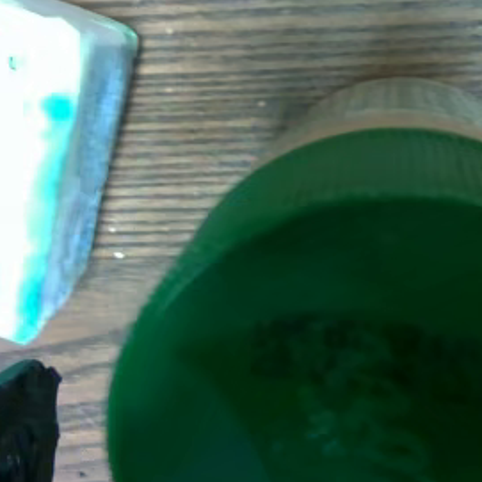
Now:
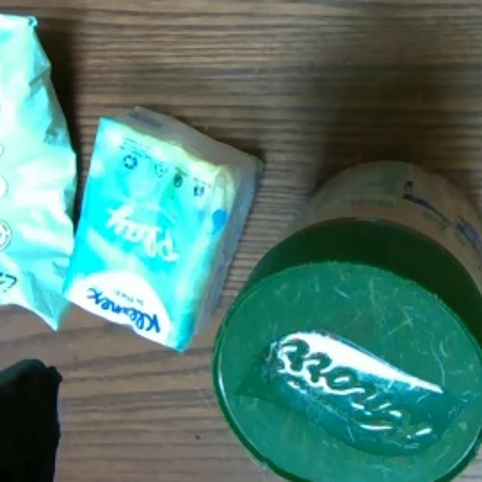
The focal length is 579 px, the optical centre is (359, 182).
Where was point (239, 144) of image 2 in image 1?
[97, 9]
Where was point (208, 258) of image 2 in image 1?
[48, 182]
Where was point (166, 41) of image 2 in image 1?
out of view
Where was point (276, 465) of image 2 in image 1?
out of view
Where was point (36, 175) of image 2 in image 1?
out of view
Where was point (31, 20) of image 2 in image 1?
out of view
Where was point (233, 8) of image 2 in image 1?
out of view
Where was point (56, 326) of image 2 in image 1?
out of view
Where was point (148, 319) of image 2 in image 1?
out of view
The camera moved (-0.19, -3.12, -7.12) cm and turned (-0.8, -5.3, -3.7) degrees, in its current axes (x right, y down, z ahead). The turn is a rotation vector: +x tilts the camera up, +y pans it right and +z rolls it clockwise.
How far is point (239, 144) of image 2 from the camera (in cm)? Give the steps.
In image 1: (97, 9)
Lens distortion: small
Without the rotation = (97, 9) rotated by (0.8, 5.3, 3.7) degrees = (169, -8)
Shift in y = -8 − 144 = -152 px
Pixels from centre = -8 − 182 = -190 px
Depth = (focal length × move down − pixels from centre × move ahead) ÷ shift = (579 × (-3.12) − (-190) × (-7.12)) ÷ (-152) = (-1806.48 − 1352.8) ÷ (-152) = -3159.28 ÷ (-152) = 20.8 cm
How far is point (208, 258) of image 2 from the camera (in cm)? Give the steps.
In image 1: (48, 182)
Lens distortion: small
Without the rotation = (48, 182) rotated by (0.8, 5.3, 3.7) degrees = (115, 157)
Shift in y = 157 − 258 = -101 px
Pixels from centre = 157 − 182 = -25 px
Depth = (focal length × move down − pixels from centre × move ahead) ÷ shift = (579 × (-3.12) − (-25) × (-7.12)) ÷ (-101) = (-1806.48 − 178) ÷ (-101) = -1984.48 ÷ (-101) = 19.6 cm
